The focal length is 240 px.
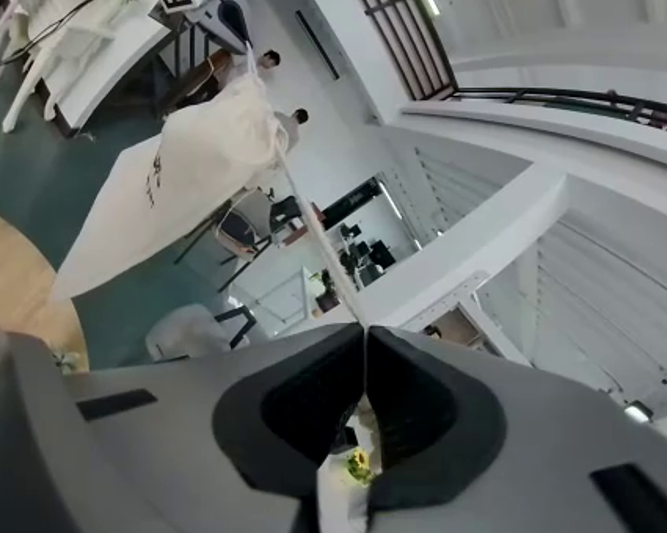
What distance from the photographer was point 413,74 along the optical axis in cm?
237.1

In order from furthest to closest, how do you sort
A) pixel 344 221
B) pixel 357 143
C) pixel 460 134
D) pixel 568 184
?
1. pixel 344 221
2. pixel 357 143
3. pixel 460 134
4. pixel 568 184

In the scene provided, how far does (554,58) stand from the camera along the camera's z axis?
153.7 cm

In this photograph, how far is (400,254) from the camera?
269.28 inches

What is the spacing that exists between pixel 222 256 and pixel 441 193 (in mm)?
3017

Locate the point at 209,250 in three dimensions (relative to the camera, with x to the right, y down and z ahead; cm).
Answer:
(-120.6, -12.3, 226.2)

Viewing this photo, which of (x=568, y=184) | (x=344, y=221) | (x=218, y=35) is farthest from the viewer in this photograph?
(x=344, y=221)

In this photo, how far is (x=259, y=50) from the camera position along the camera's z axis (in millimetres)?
2636

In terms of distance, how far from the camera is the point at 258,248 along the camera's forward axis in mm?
2053

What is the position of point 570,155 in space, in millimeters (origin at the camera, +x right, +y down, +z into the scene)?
(1185, -497, 761)

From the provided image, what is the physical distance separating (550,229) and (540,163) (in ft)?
3.029

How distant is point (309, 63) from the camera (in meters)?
2.852

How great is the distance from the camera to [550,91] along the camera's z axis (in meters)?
1.285

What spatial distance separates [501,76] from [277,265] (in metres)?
5.351

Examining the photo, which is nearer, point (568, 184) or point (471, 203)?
point (568, 184)

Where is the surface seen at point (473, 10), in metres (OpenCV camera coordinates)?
(2.606, -4.902, 2.451)

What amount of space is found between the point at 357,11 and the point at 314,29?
3.296 ft

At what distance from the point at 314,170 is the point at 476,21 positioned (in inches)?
180.74

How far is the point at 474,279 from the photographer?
0.938 metres

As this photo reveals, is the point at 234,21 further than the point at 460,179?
No

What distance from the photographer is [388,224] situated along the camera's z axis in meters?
6.163

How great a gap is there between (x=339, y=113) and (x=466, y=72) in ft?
9.489

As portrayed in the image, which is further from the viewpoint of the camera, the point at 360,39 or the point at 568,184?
the point at 360,39
